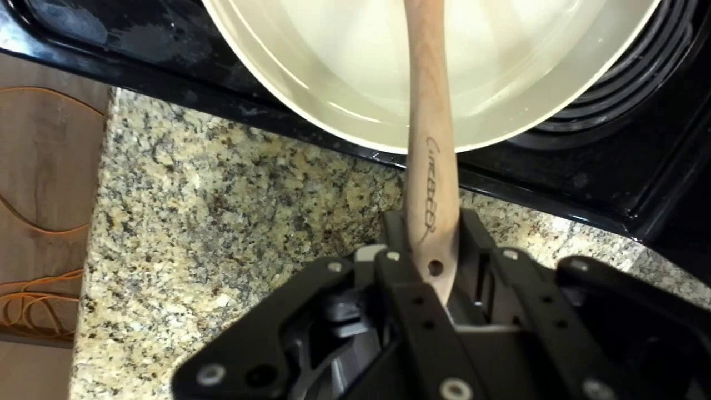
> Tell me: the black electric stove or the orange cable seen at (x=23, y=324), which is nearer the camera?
the black electric stove
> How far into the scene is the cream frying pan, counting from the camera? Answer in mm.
279 millimetres
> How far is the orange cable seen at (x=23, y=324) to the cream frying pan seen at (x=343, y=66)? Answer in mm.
1631 millimetres
